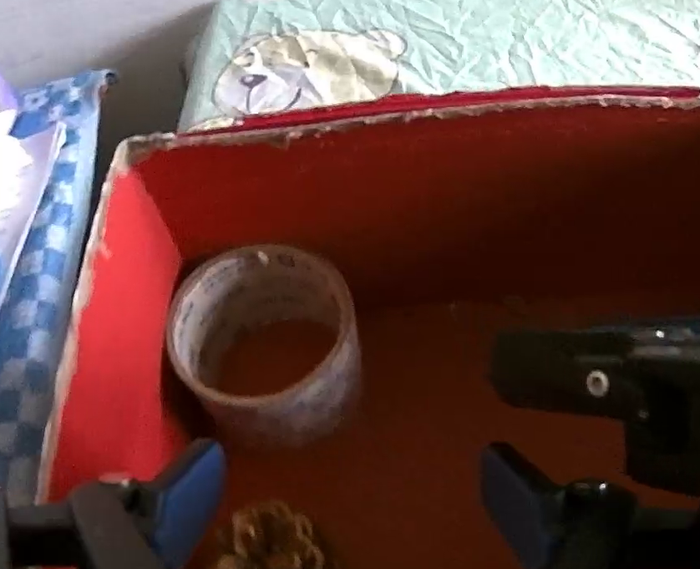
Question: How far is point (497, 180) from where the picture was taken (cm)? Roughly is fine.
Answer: 25

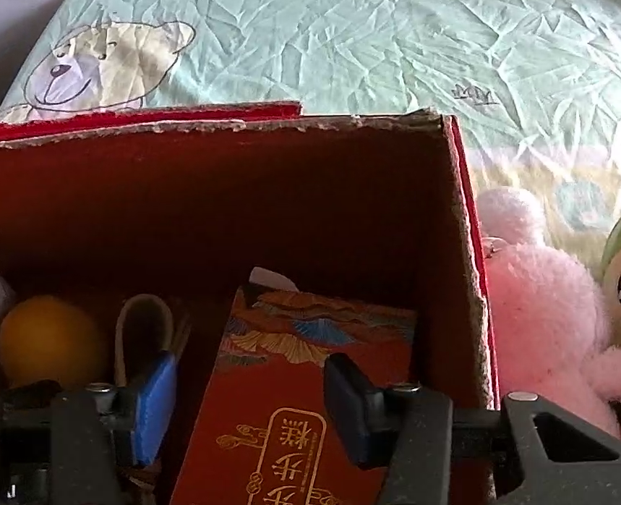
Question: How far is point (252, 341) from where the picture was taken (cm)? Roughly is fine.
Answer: 21

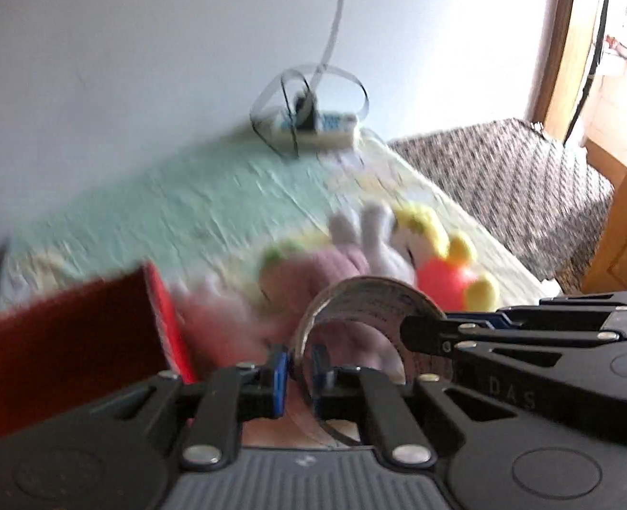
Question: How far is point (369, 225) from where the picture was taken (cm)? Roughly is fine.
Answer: 32

